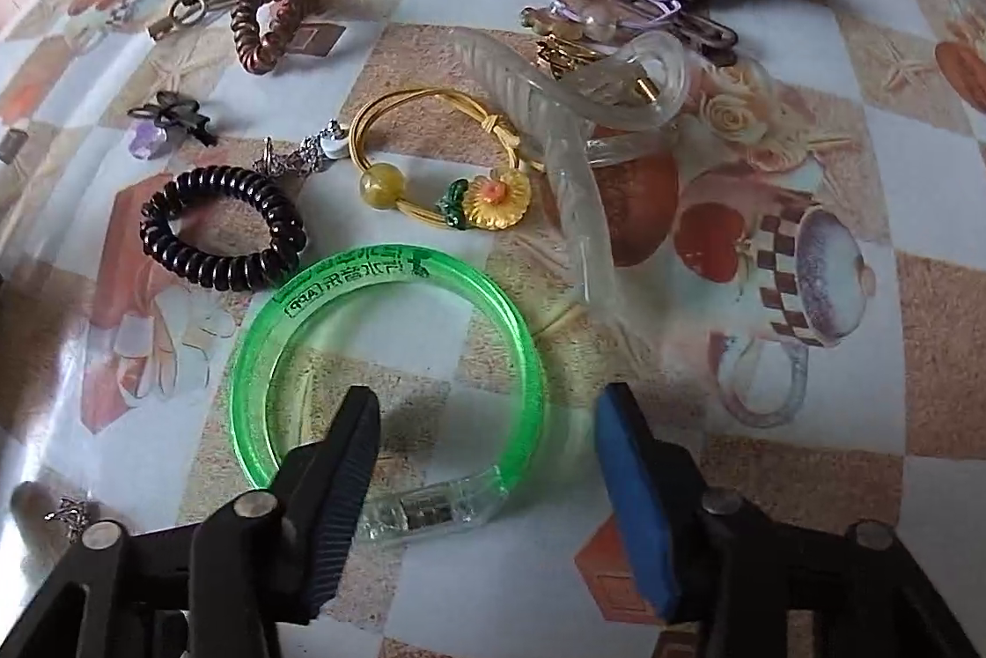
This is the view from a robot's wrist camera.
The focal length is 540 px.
To drag a cursor across this photo from the sunflower charm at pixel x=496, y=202 to the brown scrunchie, which way would you move the mouse, right or left?

Left

Which is nearer the left edge of the frame, the sunflower charm or the brown scrunchie?

The brown scrunchie

If paint floods the photo upward from the bottom, does the sunflower charm stay clear of it longer than the brown scrunchie?

No

